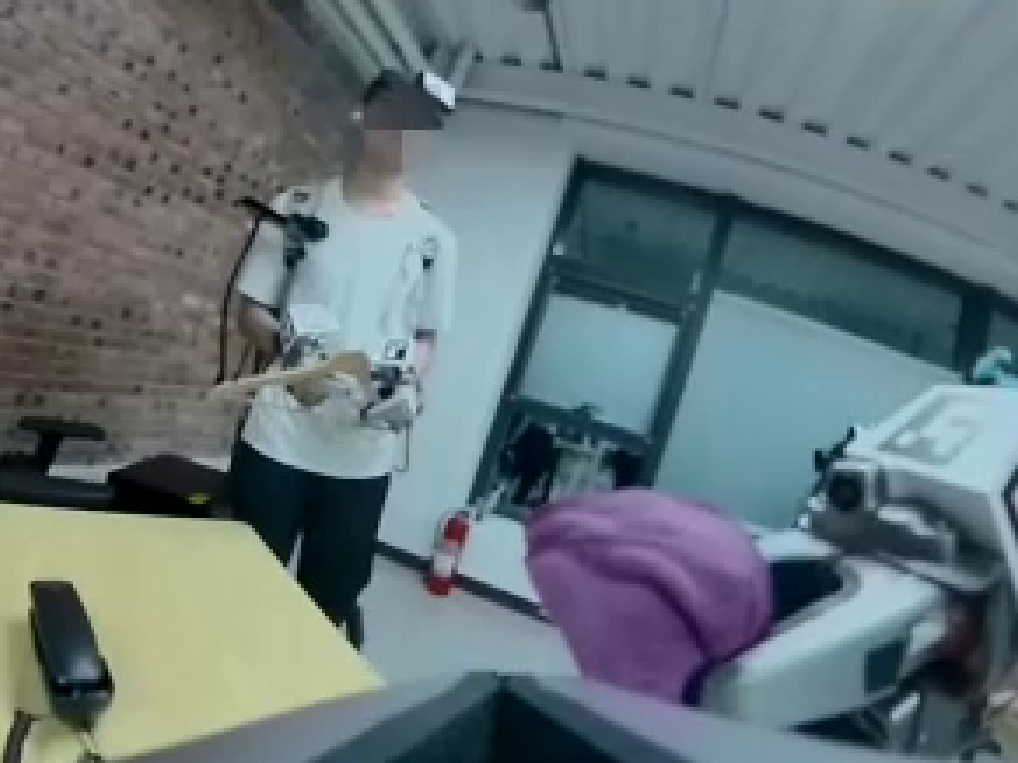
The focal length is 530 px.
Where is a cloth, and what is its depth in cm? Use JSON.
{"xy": [659, 586], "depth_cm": 15.8}
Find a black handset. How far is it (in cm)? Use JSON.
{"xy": [75, 666], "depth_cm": 33.4}
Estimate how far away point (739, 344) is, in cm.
269.6
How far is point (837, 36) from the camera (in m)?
1.566
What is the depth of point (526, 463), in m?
2.901
